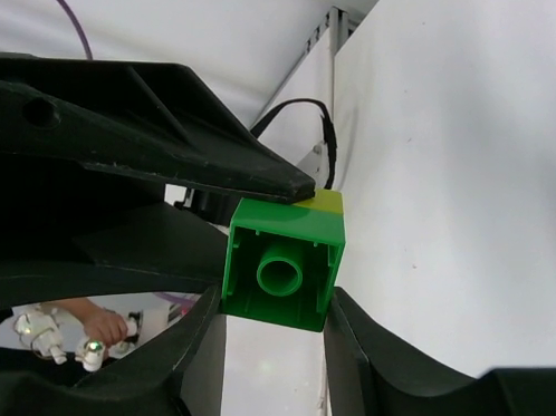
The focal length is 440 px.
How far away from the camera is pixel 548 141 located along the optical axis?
28.0 centimetres

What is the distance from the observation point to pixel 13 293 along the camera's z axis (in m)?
0.144

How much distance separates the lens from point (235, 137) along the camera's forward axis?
0.154 m

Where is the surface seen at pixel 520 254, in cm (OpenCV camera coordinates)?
(15.6, 3.0, 27.7)

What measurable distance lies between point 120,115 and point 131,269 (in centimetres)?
5.3

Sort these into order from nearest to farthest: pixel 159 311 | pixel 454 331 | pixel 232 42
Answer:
pixel 454 331 < pixel 232 42 < pixel 159 311

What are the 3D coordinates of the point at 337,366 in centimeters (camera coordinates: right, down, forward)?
(1.5, 4.0, 10.9)

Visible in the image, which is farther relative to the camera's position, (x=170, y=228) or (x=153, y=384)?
(x=170, y=228)

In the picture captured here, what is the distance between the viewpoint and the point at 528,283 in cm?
26.6

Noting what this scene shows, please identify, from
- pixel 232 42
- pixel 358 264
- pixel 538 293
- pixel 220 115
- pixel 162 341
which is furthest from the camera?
pixel 232 42

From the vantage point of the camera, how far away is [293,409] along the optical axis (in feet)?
1.588

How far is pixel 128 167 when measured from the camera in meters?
0.132

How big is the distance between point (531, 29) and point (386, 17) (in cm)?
23.6

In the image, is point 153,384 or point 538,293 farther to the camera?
point 538,293

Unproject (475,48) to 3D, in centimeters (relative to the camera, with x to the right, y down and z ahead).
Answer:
(16.3, -13.2, 36.7)

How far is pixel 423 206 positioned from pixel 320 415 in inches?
9.13

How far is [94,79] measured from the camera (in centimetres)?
15.2

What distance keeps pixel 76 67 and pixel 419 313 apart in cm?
30.0

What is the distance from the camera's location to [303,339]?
1.650ft

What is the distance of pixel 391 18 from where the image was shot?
0.515 m

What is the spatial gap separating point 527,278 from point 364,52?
37.6 centimetres

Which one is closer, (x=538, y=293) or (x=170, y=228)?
(x=170, y=228)

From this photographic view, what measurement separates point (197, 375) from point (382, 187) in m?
0.381
